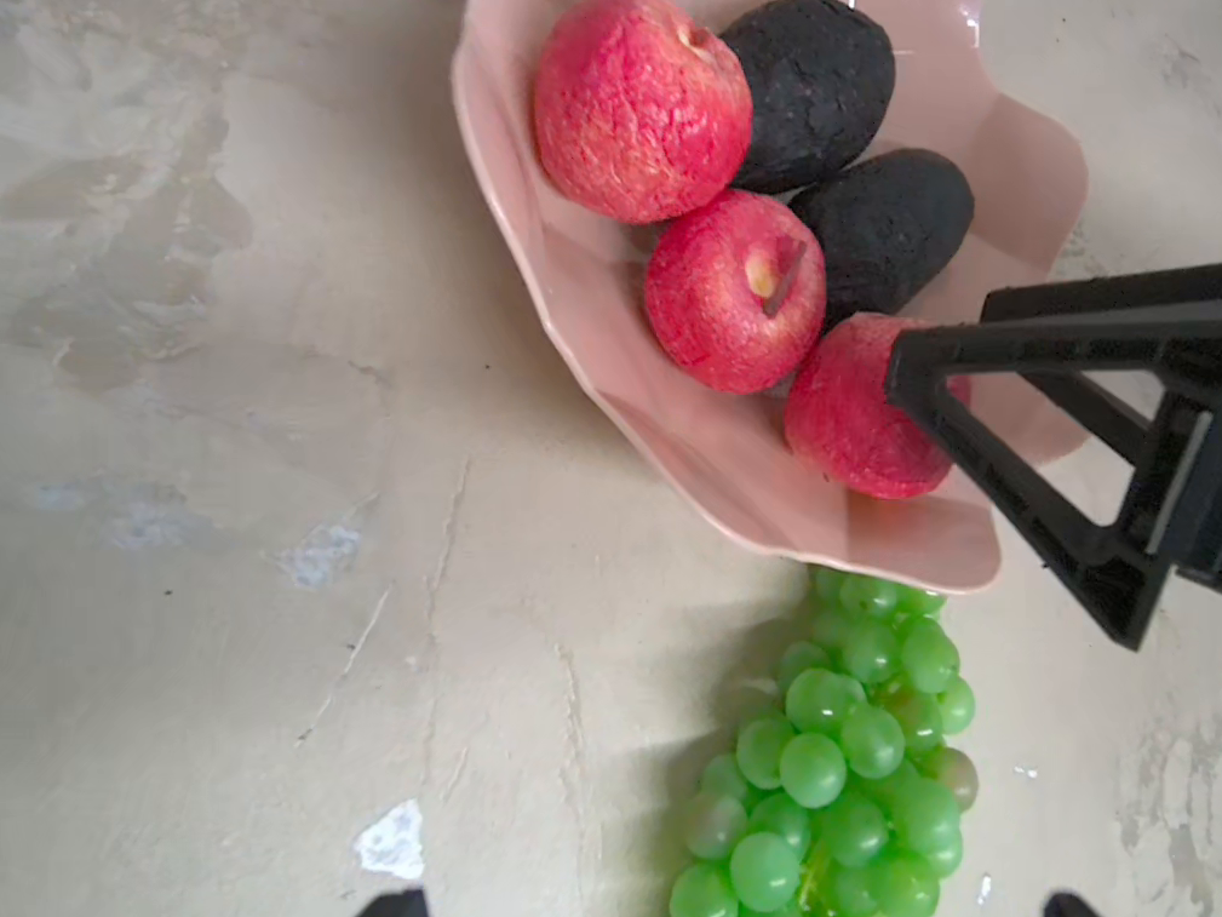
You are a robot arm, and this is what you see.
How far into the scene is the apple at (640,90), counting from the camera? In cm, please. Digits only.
20
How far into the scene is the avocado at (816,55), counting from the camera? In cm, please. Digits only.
25
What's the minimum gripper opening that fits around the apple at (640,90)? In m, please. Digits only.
0.06
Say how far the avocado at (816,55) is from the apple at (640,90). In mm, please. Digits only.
84
